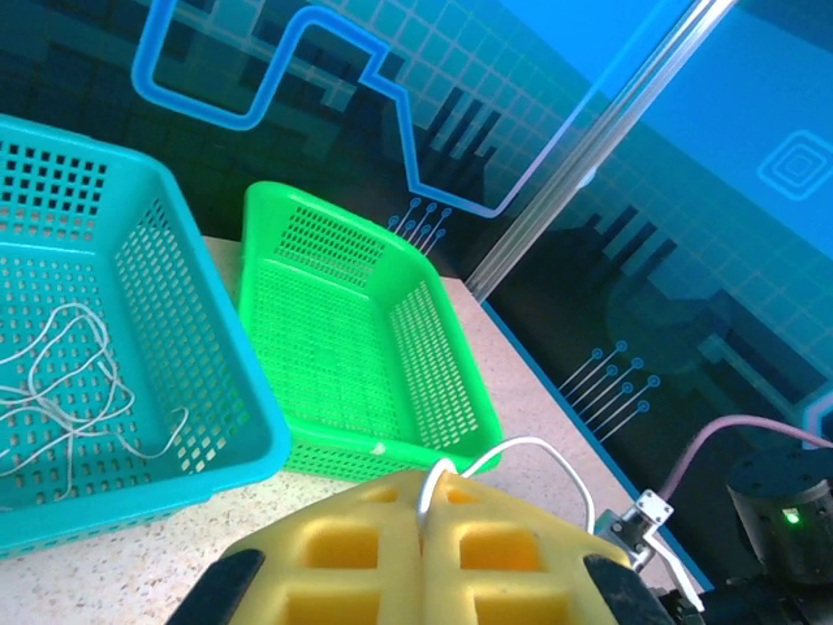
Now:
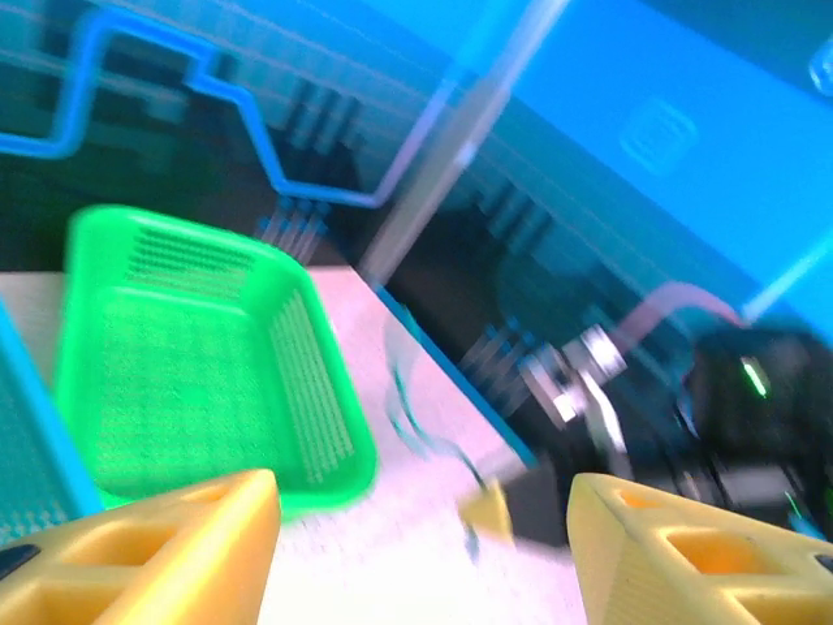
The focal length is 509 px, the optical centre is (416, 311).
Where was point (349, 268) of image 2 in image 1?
[456, 277]
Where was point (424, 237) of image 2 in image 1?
[535, 254]
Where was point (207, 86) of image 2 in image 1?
[374, 82]
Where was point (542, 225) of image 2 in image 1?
[661, 250]
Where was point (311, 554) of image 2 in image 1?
hidden
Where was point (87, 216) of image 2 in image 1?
[259, 188]
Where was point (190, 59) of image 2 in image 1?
[366, 55]
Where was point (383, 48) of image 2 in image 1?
[528, 65]
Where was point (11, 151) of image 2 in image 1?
[212, 122]
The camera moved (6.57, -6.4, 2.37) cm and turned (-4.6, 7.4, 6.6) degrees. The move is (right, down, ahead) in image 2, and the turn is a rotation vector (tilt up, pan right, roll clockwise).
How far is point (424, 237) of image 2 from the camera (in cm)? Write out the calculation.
Same point in image 1: (535, 254)
Lens distortion: small
Corrected for the turn = (535, 254) rotated by (4.6, -7.4, -6.6) degrees = (459, 204)
Parallax in x = 459 − 424 = 35 px
Pixels from centre = 459 − 416 = 43 px
Depth = (focal length × move right − pixels from centre × move ahead) ÷ parallax = (509 × 6.57 − 43 × 2.37) ÷ 35 = (3344.13 − 101.91) ÷ 35 = 3242.22 ÷ 35 = 92.6 cm
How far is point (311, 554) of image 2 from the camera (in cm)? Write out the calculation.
Same point in image 1: hidden, so can't triangulate
Depth by eye ≈ 47.6 cm
